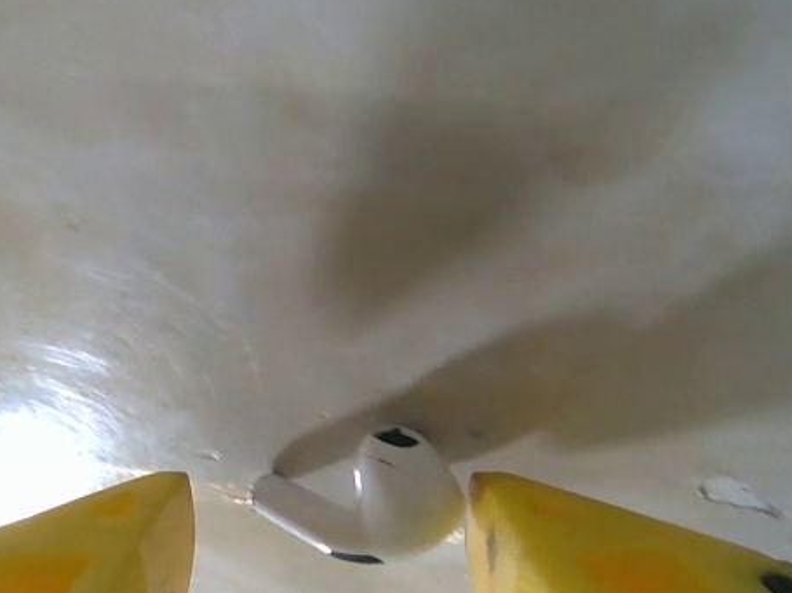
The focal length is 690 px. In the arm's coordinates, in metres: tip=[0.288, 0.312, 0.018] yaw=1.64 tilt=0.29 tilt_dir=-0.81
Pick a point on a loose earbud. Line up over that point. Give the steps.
Loose earbud: pixel (369, 498)
Where the gripper would land: (330, 504)
Gap right in the picture ~ 0.005 m
Gap up in the picture ~ 0.004 m
Picture right, in the arm's axes = (cos(yaw), sin(yaw)) = (cos(1.64), sin(1.64)) = (-0.069, 0.998)
Picture up, in the arm's axes = (-sin(yaw), cos(yaw)) = (-0.998, -0.069)
Move = gap right * picture right + gap up * picture up = 0.005 * (-0.069, 0.998) + 0.004 * (-0.998, -0.069) = (-0.004, 0.005) m
New position = tip + move = (0.288, 0.312) + (-0.004, 0.005) = (0.284, 0.317) m
Distance to move = sqrt((-0.004)**2 + 0.005**2) = 0.006 m
Already lined up (within 0.02 m)? 0.006 < 0.02, so yes
